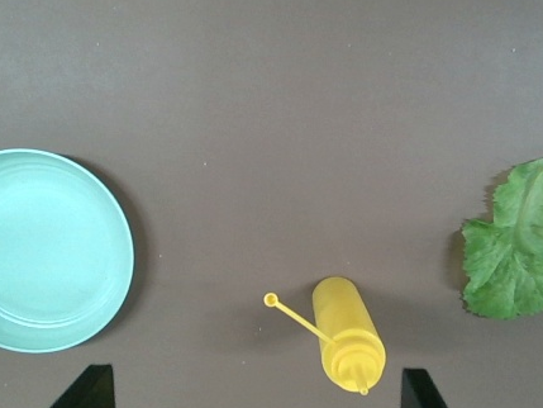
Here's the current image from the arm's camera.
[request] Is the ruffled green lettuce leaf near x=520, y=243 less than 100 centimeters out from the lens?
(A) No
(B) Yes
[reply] B
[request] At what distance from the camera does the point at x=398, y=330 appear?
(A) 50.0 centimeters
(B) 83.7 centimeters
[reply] A
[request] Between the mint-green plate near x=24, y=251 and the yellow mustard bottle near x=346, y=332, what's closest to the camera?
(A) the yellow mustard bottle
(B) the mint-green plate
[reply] A
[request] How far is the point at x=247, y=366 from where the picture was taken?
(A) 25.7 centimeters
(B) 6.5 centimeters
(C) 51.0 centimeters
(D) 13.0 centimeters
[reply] C
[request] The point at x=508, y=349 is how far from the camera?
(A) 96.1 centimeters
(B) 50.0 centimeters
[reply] B
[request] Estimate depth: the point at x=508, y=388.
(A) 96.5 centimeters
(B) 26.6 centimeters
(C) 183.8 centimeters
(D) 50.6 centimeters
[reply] D
